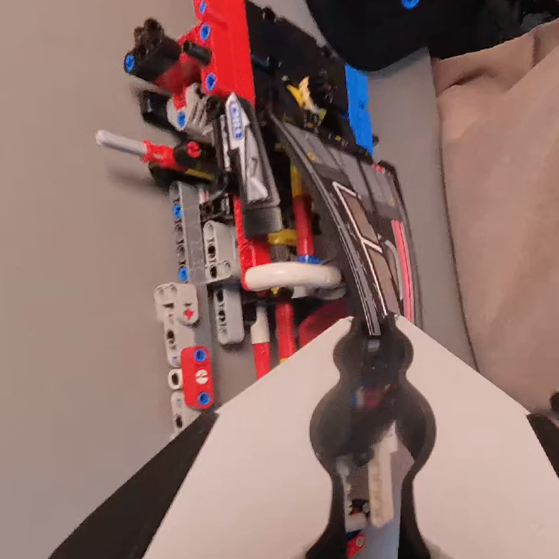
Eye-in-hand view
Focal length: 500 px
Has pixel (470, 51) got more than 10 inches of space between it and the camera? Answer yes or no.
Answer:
Yes.
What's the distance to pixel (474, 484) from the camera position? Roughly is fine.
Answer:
7 centimetres from the camera.
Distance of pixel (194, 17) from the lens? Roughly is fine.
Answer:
I'd estimate 25 centimetres.
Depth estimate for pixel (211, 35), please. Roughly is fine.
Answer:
Close to 19 centimetres.
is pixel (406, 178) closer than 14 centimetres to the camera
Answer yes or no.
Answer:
No.
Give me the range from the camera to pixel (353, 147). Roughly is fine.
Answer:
Roughly 21 centimetres.
